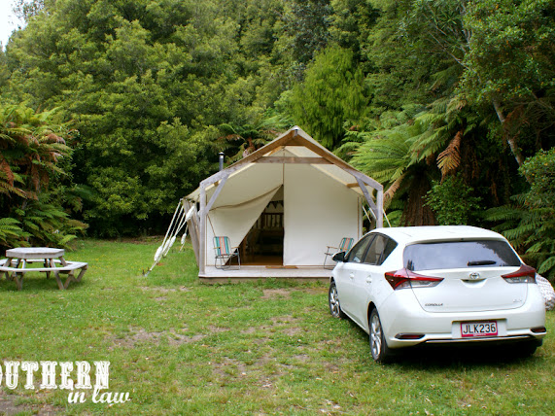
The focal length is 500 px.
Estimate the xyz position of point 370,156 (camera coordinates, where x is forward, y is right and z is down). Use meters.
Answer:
(13.27, 2.47, -1.35)

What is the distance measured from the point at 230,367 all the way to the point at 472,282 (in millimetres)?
2539

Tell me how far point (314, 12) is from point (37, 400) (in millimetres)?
22232

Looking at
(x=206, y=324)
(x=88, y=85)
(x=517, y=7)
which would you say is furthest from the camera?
(x=88, y=85)

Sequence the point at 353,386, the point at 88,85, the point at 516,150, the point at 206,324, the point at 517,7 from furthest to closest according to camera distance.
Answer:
the point at 88,85
the point at 516,150
the point at 517,7
the point at 206,324
the point at 353,386

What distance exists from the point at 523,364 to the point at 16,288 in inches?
326

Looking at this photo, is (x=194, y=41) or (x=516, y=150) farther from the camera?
(x=194, y=41)

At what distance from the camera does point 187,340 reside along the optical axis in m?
6.14

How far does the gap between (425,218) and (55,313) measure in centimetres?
909

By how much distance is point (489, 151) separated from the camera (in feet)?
38.8

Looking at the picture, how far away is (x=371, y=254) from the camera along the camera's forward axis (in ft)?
19.3

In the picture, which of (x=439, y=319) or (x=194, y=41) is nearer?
(x=439, y=319)

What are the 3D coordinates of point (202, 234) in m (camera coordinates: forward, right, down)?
(9.97, -1.50, 0.53)

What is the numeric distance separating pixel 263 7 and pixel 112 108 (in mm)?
16637

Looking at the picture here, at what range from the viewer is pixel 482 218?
39.1 ft

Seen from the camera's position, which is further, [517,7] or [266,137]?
[266,137]

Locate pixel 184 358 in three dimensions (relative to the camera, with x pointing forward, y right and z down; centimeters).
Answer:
(541, -101, 163)

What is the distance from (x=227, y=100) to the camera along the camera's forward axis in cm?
1984

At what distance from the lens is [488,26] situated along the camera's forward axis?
27.2 ft

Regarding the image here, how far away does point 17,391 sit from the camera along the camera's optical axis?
437 cm

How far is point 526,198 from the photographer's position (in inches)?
356

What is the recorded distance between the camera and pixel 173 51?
18858 mm

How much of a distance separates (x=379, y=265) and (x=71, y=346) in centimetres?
360
